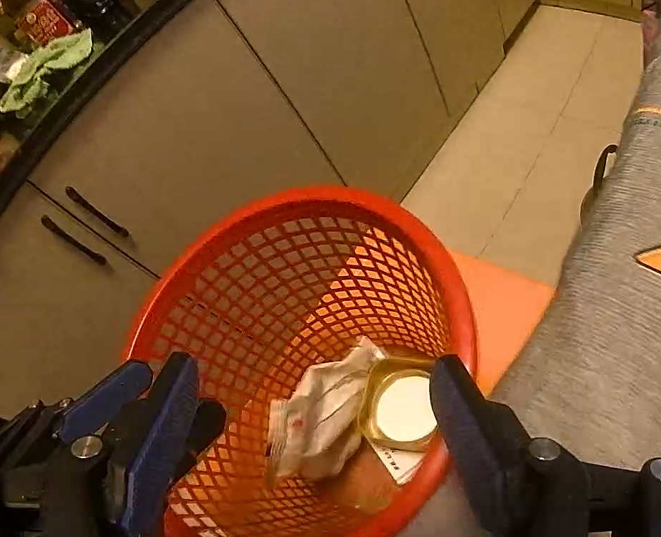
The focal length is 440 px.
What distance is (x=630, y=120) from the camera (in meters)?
0.184

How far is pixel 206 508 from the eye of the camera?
214mm

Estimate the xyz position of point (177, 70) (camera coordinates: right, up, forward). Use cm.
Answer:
(-22.7, 29.5, 57.4)

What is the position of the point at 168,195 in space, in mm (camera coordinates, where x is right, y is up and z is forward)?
(-260, 115, 658)

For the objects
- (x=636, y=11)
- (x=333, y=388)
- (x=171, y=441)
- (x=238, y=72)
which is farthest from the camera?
(x=636, y=11)

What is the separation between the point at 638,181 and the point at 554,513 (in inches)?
6.66

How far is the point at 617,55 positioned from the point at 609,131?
356mm

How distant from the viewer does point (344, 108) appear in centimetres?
84.5

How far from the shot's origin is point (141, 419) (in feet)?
0.278

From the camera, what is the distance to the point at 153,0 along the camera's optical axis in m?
0.501

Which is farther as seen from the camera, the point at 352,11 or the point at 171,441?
the point at 352,11

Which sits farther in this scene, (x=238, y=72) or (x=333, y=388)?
(x=238, y=72)

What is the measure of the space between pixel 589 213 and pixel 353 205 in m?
0.121

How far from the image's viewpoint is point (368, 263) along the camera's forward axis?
0.276 meters

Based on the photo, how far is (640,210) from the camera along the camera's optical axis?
0.517 ft

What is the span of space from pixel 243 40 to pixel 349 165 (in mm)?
379

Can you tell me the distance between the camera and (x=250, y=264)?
11.41 inches

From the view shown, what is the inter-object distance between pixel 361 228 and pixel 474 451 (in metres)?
0.168

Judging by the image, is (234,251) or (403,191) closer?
(234,251)

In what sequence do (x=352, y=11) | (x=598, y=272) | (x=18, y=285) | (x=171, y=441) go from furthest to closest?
1. (x=352, y=11)
2. (x=18, y=285)
3. (x=598, y=272)
4. (x=171, y=441)

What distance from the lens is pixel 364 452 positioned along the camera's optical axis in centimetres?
32.3

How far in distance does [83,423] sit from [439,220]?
0.994 metres

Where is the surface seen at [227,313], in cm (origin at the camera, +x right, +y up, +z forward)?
(-7.1, -3.1, 29.4)
